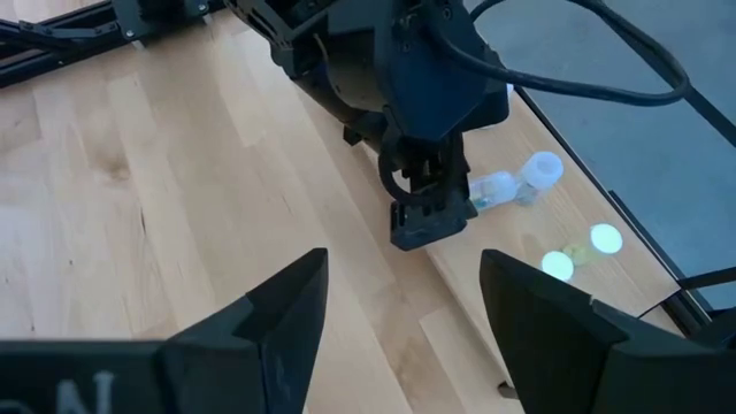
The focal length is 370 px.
- viewer distance to the white cap at (543, 170): 34.7 centimetres
- the white cap at (543, 170) width across: 3.6 centimetres
- distance from camera to the bottle at (491, 188): 38.0 centimetres
